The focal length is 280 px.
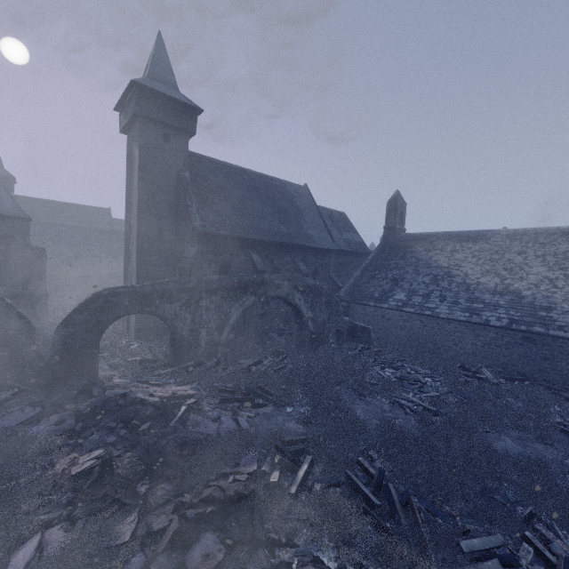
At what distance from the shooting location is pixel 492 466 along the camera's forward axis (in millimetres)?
7676

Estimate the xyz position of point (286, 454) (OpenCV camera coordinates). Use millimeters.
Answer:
(58, 4458, 7449)

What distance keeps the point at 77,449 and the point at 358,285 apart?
20.9m

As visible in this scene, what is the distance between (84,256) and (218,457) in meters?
35.5

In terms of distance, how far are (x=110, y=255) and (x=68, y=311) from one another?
1251cm

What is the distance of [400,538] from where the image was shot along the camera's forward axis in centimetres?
553

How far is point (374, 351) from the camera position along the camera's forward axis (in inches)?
704

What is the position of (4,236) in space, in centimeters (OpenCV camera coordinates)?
(-1835, -318, 1867)

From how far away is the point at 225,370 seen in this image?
43.9 ft

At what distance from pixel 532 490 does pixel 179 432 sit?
9.26 m

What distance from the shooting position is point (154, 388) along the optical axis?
1170 centimetres

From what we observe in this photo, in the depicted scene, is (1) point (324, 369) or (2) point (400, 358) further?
(2) point (400, 358)

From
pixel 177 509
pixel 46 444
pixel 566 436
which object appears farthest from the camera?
pixel 566 436

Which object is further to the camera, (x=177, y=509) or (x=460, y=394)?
(x=460, y=394)

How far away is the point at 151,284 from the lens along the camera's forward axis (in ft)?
40.7

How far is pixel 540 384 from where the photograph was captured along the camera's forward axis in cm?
1413

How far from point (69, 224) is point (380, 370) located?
40.5 m

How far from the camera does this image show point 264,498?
6.40 metres

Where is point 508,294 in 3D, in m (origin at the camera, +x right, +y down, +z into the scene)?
(13.27, 0.60, 16.81)

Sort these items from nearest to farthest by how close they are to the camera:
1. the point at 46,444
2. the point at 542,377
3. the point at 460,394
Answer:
the point at 46,444
the point at 460,394
the point at 542,377

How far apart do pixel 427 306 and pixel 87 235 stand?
39652 millimetres

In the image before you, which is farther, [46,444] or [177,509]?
[46,444]

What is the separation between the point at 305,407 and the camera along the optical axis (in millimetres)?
10898
